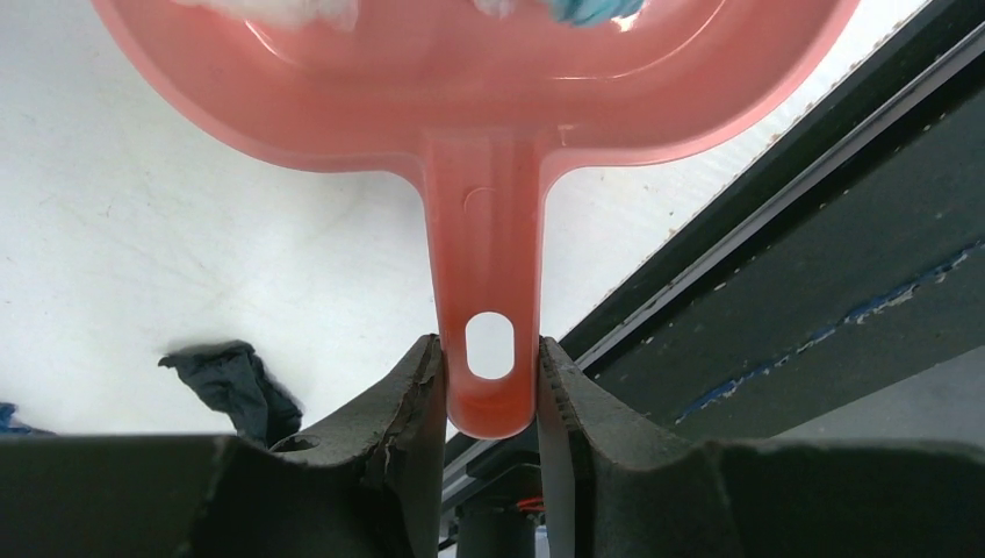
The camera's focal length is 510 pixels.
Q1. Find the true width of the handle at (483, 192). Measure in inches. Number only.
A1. 1.0

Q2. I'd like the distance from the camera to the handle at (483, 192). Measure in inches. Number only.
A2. 4.6

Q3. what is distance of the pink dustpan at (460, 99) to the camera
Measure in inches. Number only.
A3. 4.9

